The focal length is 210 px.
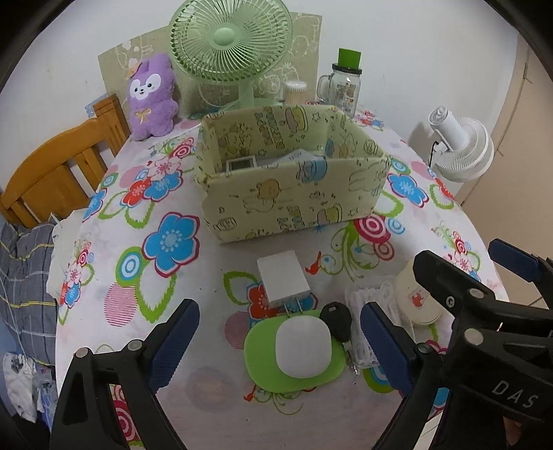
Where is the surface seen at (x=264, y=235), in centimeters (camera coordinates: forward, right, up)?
(24.9, -1.7, 0.8)

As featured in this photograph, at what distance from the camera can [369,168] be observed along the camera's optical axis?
18.7 centimetres

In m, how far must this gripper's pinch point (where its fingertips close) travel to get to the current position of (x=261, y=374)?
0.087

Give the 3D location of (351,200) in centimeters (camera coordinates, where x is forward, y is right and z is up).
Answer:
(22.0, 7.9, 4.5)

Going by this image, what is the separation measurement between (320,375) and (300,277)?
94 mm

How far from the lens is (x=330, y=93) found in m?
0.406

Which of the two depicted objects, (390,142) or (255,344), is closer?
(255,344)

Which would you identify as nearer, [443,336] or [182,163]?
[443,336]

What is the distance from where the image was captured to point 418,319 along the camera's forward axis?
0.183m

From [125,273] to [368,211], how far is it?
1.048 ft

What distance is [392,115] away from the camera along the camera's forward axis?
0.591 m

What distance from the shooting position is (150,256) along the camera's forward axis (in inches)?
9.17

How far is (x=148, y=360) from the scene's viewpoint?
0.202 feet

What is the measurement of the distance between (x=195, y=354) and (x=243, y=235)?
0.136m

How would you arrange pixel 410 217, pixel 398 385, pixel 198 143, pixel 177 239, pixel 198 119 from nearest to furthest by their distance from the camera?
pixel 398 385 < pixel 198 143 < pixel 177 239 < pixel 410 217 < pixel 198 119

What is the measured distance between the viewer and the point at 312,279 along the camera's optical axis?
0.724ft

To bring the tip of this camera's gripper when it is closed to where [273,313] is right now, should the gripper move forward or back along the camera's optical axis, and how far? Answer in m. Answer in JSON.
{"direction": "forward", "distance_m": 0.070}

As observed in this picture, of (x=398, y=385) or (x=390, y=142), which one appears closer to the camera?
(x=398, y=385)

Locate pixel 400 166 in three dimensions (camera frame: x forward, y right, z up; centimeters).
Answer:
(34.6, 23.5, 14.6)

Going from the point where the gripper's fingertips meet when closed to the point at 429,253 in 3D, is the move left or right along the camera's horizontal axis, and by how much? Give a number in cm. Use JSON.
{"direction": "right", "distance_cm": 7.8}

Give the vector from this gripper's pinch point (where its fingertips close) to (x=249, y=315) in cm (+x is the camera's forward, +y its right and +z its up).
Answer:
(6.8, -2.9, -3.7)

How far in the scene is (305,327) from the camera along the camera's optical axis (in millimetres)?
167

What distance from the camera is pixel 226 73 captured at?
0.277 meters

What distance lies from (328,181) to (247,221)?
8.9 cm

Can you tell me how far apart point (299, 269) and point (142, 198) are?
278 mm

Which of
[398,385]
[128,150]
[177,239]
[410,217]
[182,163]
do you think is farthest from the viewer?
[128,150]

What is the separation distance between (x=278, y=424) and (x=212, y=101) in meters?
0.669
